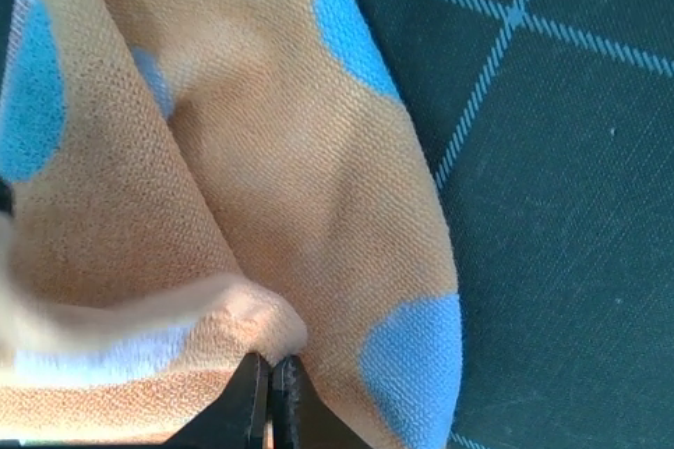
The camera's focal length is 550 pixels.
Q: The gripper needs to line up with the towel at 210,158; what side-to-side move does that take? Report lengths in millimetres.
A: 16 millimetres left
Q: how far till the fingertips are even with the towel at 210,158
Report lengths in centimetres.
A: 4.2 centimetres
